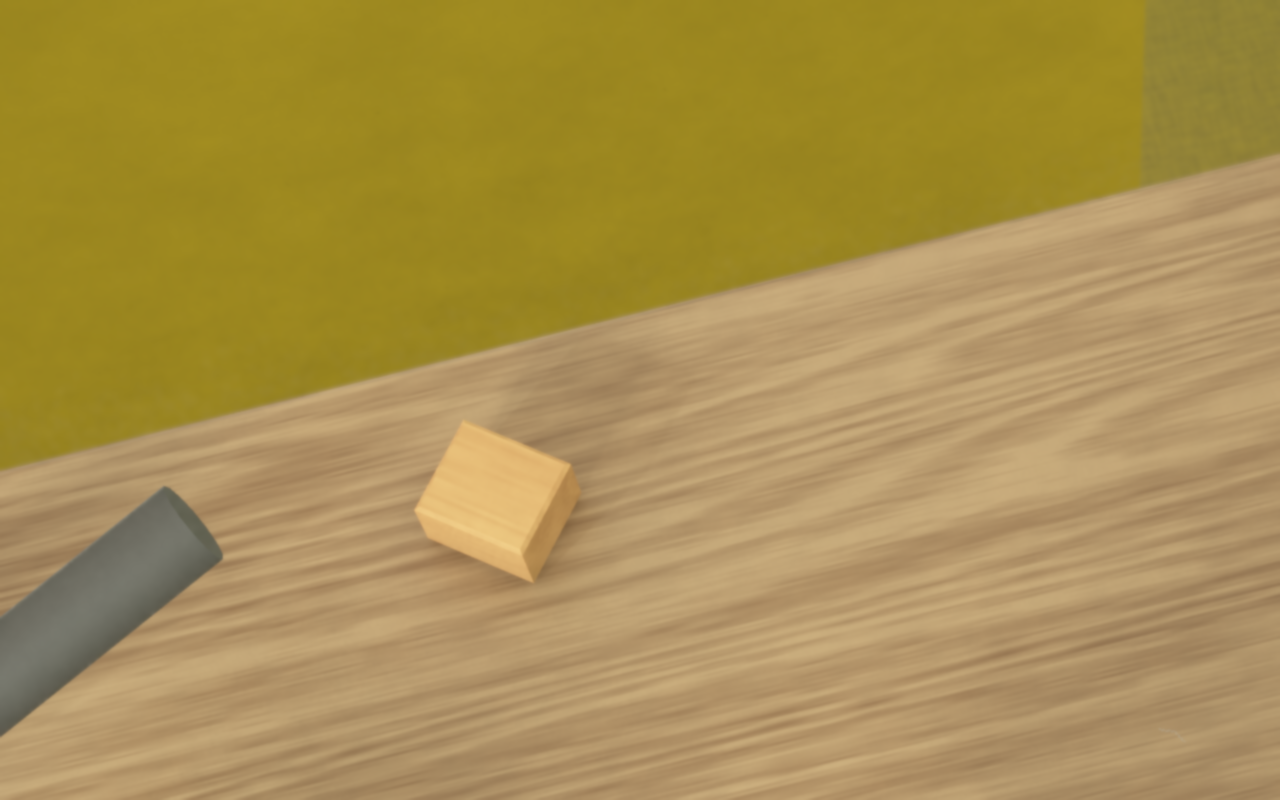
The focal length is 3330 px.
Which one is closer up, the spot at pixel 32,665 or the spot at pixel 1014,152? Answer in a sentence.
=> In the comparison between the spot at pixel 32,665 and the spot at pixel 1014,152, the closer to the camera is the spot at pixel 32,665.
Which one is closer up, the spot at pixel 303,18 or the spot at pixel 530,493? Answer in a sentence.
=> In the comparison between the spot at pixel 303,18 and the spot at pixel 530,493, the closer to the camera is the spot at pixel 530,493.
Which one is closer up, the spot at pixel 513,219 or the block at 498,501? Answer in a sentence.
=> In the comparison between the spot at pixel 513,219 and the block at 498,501, the closer to the camera is the block at 498,501.
How far from the camera would you say the spot at pixel 14,637 is? In cm, please. No need to be exact. Answer in a sentence.
=> Looking through the camera, the spot at pixel 14,637 is about 77 cm away.
Estimate depth: the spot at pixel 519,522. In cm, please. No need to be exact. Answer in a sentence.
=> The range from the camera to the spot at pixel 519,522 is 81 cm.
Give the 3D distance separating the spot at pixel 303,18 and the block at 498,501. In cm, please. No need to be exact. Answer in a sentence.
=> The segment joining the spot at pixel 303,18 and the block at 498,501 has a length of 53 cm.
